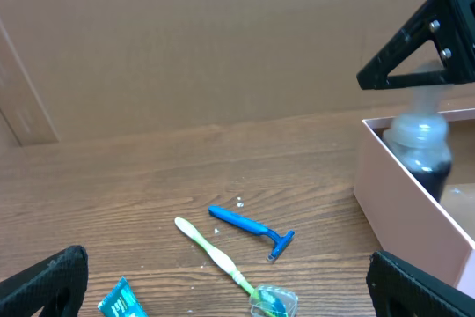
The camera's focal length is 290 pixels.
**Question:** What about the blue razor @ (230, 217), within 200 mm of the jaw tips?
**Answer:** no

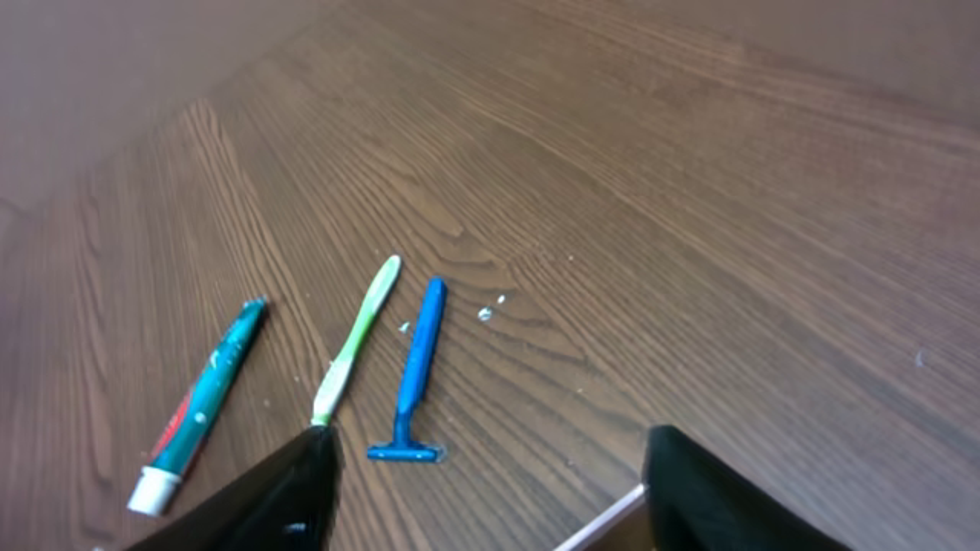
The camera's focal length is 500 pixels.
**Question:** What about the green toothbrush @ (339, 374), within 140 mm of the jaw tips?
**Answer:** no

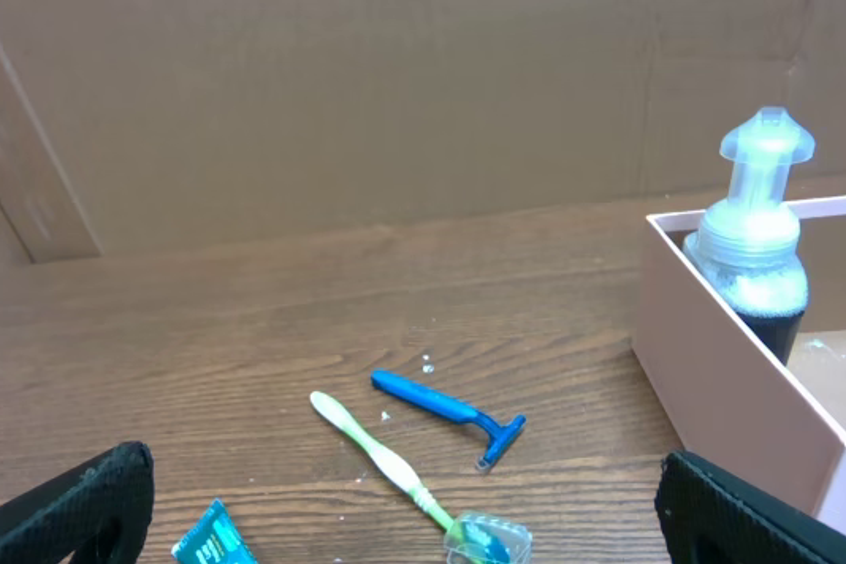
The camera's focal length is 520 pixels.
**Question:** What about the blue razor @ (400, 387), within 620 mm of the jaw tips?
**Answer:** yes

